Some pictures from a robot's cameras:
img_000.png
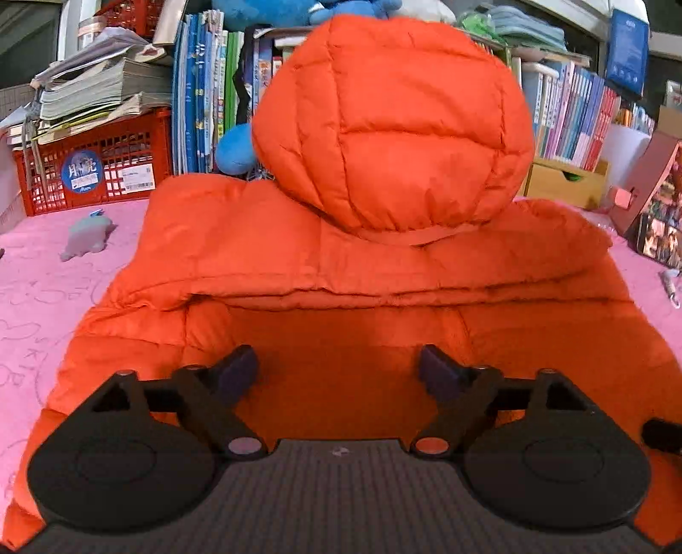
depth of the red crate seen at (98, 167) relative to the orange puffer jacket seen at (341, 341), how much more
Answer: 221 mm
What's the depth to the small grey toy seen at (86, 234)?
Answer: 281 mm
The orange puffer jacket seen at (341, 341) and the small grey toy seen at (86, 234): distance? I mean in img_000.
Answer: 328 mm
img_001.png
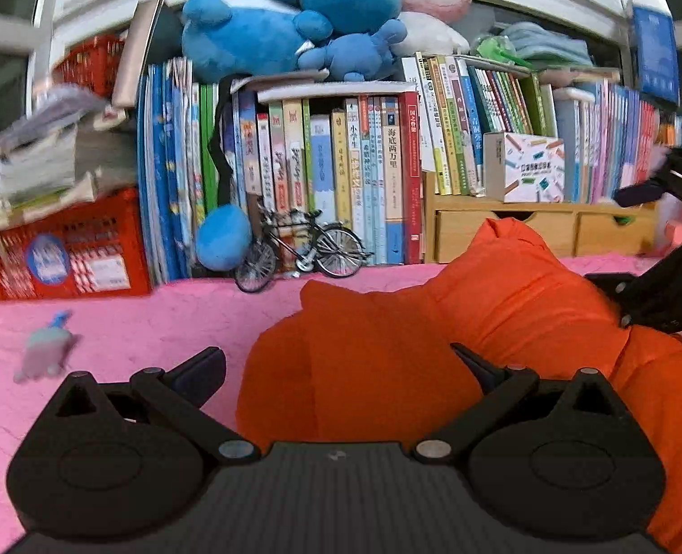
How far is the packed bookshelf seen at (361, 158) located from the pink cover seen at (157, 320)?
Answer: 309 mm
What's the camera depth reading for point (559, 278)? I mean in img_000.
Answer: 196 mm
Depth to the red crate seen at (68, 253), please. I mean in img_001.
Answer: 349 mm
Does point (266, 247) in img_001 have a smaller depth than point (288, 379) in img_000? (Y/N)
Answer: N
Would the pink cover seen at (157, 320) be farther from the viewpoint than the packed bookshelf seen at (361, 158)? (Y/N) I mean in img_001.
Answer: N
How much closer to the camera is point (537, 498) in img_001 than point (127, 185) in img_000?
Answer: 364 mm
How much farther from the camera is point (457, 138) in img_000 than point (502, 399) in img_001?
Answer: 90 mm
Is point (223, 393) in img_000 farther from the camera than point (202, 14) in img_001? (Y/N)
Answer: N
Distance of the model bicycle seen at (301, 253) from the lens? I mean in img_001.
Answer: 416 mm
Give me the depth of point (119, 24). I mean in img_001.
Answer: 406 mm
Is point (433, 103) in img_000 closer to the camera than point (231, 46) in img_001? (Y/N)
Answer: Y
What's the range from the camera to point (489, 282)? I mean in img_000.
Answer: 179 mm
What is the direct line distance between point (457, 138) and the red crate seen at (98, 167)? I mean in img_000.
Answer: 516 mm
